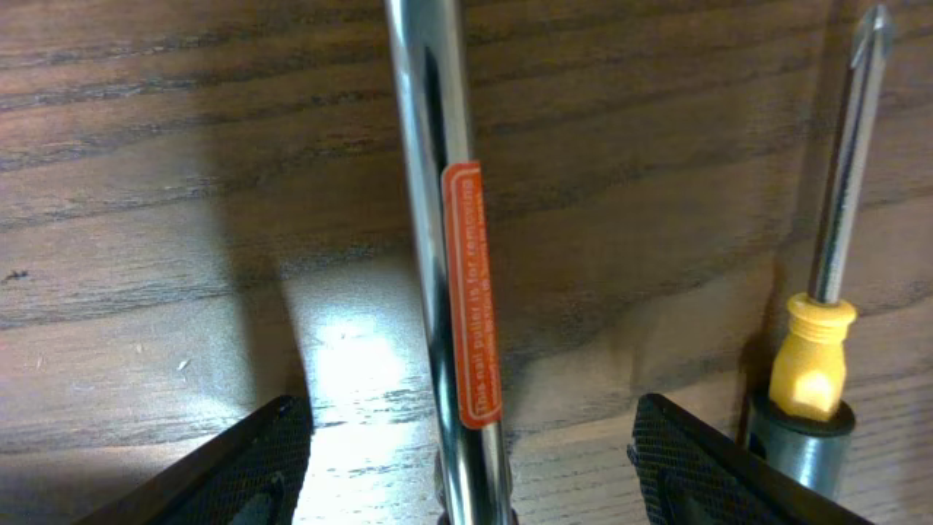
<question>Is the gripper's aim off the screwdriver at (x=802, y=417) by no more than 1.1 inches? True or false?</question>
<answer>false</answer>
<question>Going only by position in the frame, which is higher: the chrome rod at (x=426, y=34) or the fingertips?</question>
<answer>The chrome rod at (x=426, y=34).</answer>
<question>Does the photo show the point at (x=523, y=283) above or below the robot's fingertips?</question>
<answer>Above.</answer>
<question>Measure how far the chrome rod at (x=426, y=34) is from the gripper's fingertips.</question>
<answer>7.3 centimeters.</answer>
